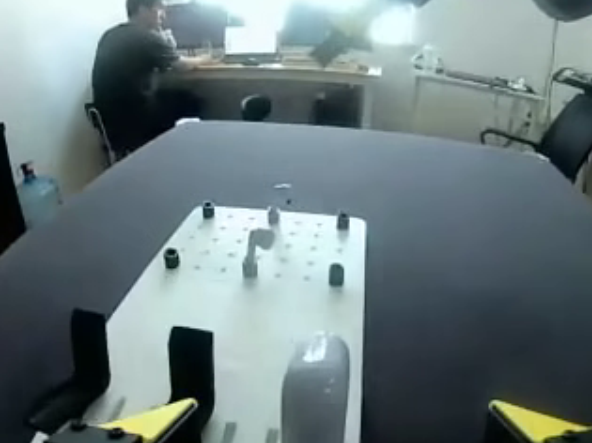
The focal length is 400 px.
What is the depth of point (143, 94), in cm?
164.5
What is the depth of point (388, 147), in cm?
58.4
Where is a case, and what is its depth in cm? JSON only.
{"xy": [318, 395], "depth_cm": 12.1}
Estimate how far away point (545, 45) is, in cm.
210.4
